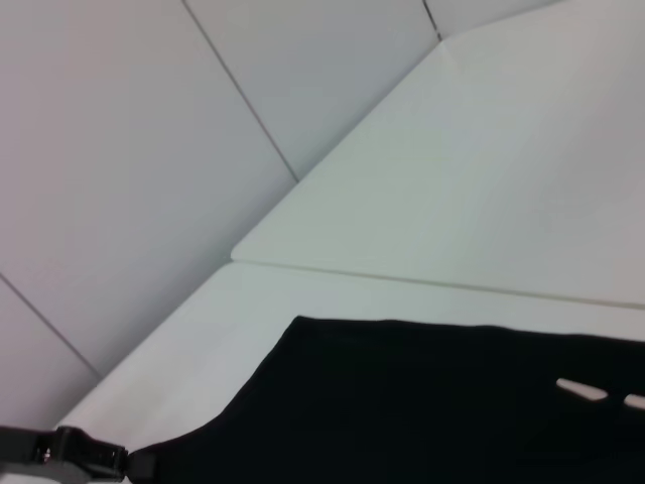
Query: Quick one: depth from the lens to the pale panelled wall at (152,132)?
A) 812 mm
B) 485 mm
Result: A)
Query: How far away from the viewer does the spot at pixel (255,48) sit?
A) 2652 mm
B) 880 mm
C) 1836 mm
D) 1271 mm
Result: B)
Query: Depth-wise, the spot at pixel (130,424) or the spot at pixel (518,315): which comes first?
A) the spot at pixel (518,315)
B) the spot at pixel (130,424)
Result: A)
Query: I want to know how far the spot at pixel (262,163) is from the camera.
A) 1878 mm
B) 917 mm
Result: B)
